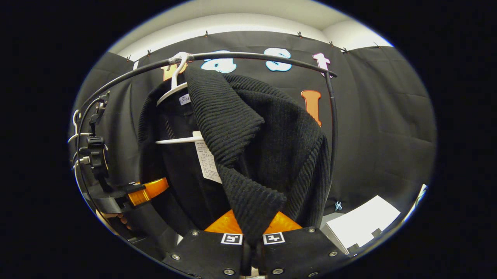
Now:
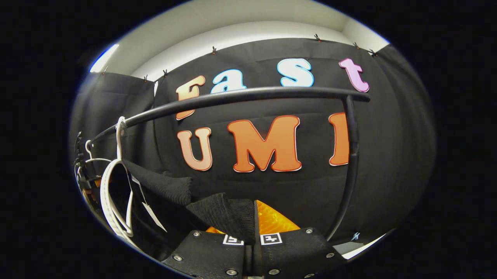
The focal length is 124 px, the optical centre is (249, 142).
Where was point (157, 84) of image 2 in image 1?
[137, 64]
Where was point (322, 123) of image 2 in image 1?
[295, 96]
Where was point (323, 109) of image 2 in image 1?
[297, 86]
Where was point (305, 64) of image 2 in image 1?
[286, 53]
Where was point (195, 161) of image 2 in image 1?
hidden
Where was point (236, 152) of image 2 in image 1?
hidden
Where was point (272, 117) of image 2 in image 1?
hidden
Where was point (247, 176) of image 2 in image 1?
hidden
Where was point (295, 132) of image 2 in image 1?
hidden
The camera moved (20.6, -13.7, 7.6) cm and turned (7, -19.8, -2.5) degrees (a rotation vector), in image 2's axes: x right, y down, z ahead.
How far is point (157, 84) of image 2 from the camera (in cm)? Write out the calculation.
In image 1: (137, 64)
Lens distortion: too large to triangulate
Depth ≈ 89.0 cm
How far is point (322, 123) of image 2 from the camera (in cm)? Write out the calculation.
In image 1: (295, 96)
Lens distortion: too large to triangulate
Depth ≈ 57.6 cm
